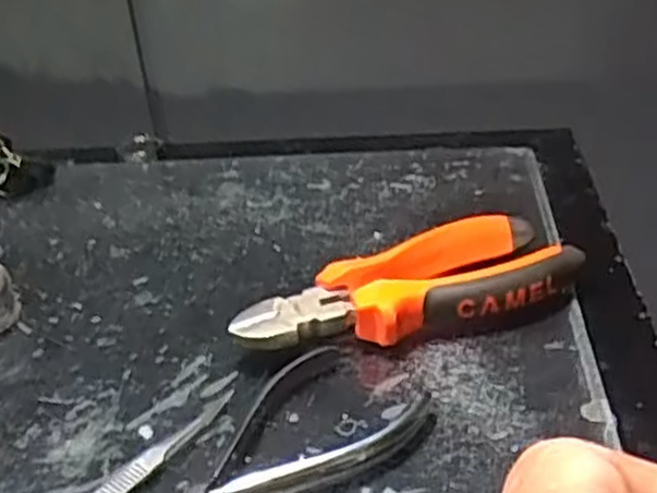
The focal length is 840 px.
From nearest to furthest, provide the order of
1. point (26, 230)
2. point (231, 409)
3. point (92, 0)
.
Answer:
1. point (231, 409)
2. point (26, 230)
3. point (92, 0)

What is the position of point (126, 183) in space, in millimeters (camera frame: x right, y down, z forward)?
(-128, -40, 531)

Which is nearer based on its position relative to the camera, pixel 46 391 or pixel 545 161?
pixel 46 391

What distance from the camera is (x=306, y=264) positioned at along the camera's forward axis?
1.398 ft

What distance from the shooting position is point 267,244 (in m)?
0.45

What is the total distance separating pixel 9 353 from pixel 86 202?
156mm

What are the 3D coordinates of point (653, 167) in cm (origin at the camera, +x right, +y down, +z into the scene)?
(35.0, -8.5, 90.6)

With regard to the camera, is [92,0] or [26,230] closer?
[26,230]

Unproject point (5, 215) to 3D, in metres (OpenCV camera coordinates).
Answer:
(-0.197, -0.019, 0.508)

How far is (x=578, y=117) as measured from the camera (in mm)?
825

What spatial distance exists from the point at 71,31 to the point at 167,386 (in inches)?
18.99

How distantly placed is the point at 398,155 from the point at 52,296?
8.86 inches

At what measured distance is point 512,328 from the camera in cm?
36.2

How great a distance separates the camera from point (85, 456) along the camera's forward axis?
1.041ft

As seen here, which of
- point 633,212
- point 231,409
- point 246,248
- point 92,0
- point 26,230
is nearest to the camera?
point 231,409

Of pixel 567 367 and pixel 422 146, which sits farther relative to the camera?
pixel 422 146

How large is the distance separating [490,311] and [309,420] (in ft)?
0.30

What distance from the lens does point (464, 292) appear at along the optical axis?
355 millimetres

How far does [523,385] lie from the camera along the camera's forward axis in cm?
33.1

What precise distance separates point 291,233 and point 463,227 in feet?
0.33

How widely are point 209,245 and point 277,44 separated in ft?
1.14

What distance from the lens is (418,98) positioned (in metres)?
0.77

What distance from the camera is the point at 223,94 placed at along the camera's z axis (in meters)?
0.77
